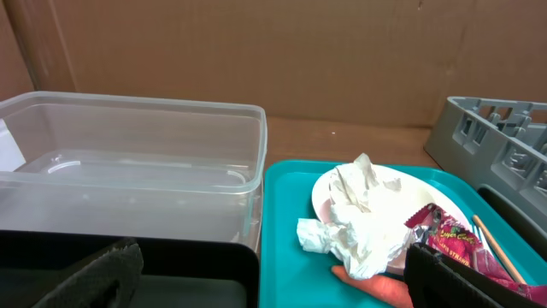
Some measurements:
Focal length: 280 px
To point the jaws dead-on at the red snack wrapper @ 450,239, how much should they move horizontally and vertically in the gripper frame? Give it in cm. Go 14.8 cm right and 9.2 cm down.
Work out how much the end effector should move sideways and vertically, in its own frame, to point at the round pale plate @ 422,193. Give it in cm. Move 20.3 cm right and 14.1 cm down.
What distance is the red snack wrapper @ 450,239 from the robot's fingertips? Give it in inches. The gap is 8.0 in.
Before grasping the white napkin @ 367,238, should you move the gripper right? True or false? True.
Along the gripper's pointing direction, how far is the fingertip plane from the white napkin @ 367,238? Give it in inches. 4.5 in from the fingertips.
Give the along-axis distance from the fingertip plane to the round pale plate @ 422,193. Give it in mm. I'd say 244 mm.
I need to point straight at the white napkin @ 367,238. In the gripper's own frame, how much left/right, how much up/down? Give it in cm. It's 8.3 cm right and 10.0 cm down.
